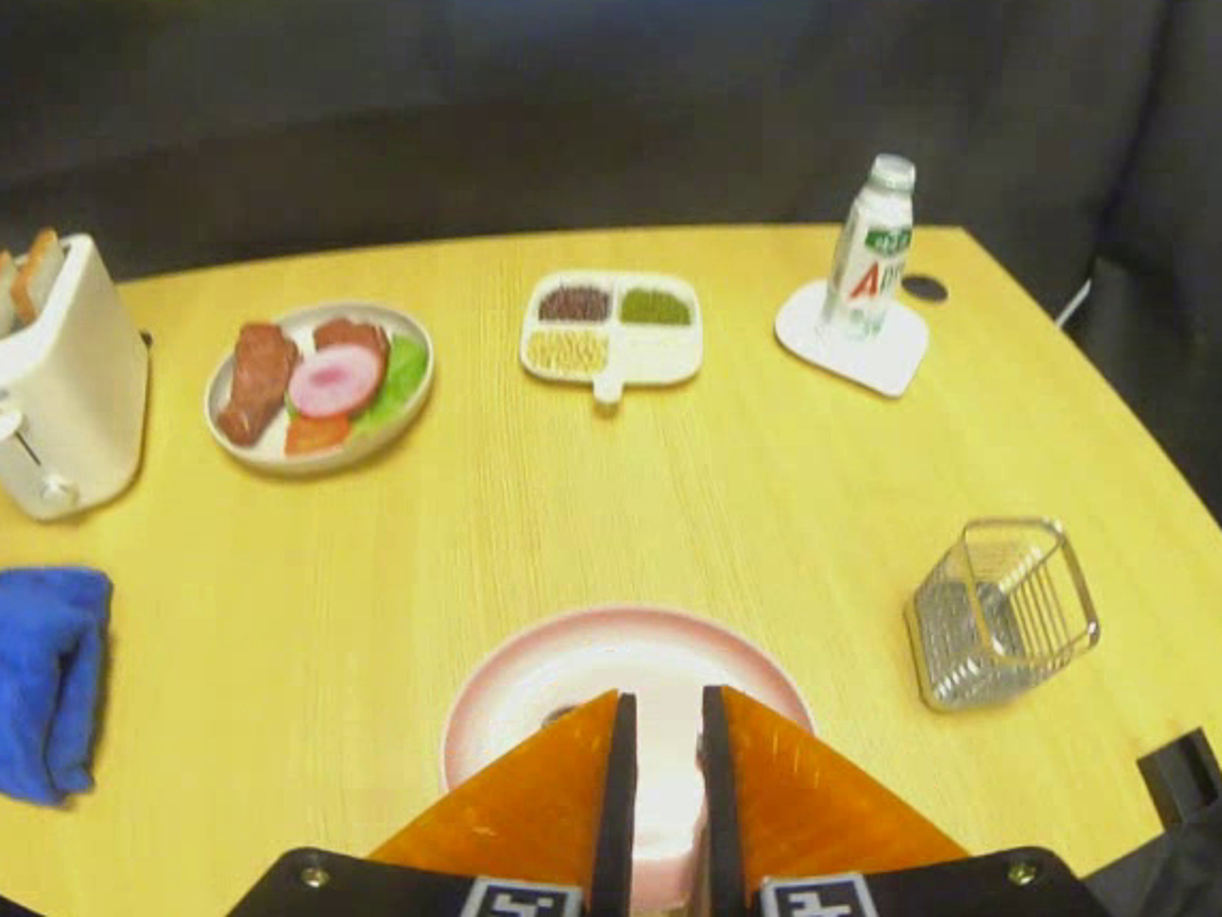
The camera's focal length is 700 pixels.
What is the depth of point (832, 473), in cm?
54.3
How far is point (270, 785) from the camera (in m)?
0.297
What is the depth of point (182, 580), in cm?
39.4
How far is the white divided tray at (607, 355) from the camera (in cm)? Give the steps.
Physical size ≈ 17.2 cm
Edges: (520, 336), (703, 336)
Apparent size = 703 − 520 = 183 px
Depth = focal length × physical size ÷ apparent size = 700 × 17.2 ÷ 183 = 65.8 cm
